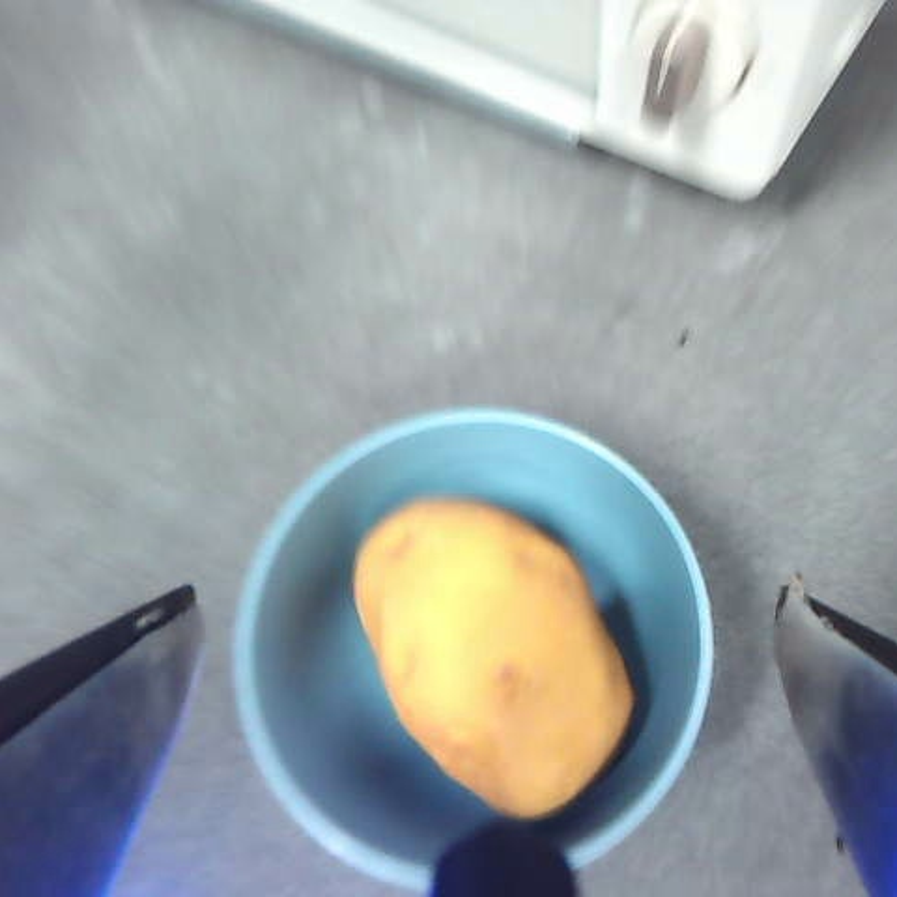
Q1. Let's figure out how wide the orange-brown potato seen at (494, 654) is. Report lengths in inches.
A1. 2.4 in.

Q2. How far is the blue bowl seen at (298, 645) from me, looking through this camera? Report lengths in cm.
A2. 23.7 cm.

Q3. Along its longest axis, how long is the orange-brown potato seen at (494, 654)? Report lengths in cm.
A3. 9.1 cm.

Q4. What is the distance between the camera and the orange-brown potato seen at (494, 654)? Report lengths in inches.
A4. 8.4 in.

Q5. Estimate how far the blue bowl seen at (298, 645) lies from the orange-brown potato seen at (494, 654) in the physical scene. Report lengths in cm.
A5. 6.0 cm.

